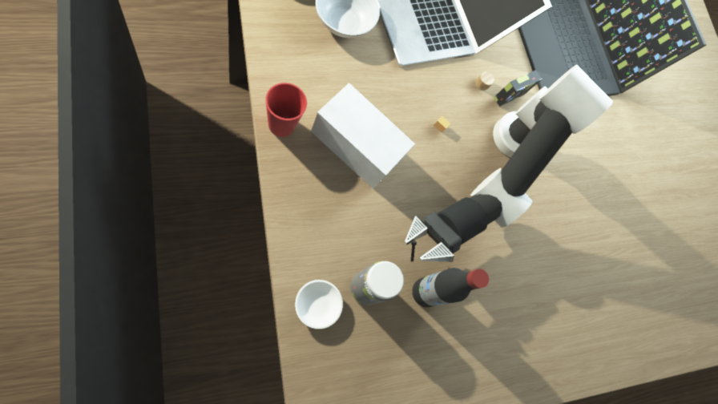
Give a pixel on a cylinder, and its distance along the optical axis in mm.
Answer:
(485, 81), 1119 mm

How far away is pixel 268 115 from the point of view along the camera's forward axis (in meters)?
0.91

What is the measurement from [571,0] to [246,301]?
4.361 ft

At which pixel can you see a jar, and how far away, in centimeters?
(377, 283), 81.5 centimeters

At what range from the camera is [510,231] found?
1057 mm

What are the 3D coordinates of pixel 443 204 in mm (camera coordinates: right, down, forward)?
(183, 6, 1034)

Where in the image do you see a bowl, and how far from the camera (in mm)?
(319,304), 908 mm

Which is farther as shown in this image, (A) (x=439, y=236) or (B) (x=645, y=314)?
(B) (x=645, y=314)

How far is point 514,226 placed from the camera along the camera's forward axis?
3.487 ft

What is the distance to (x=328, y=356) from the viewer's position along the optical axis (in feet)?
2.92

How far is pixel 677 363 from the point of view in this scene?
106.8cm

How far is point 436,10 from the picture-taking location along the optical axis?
3.802 ft

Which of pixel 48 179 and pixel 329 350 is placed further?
pixel 48 179

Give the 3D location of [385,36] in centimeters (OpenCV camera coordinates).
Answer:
(6.3, -38.8, 111.8)

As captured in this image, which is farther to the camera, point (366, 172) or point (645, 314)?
point (645, 314)

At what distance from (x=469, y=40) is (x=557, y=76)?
0.24 m

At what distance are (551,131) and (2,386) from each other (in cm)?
160.6

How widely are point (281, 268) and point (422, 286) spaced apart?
271 millimetres

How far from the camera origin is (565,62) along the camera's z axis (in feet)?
3.99

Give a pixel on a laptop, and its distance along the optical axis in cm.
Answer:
[611,40], 124.0 cm

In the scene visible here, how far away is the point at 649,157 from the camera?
3.981ft
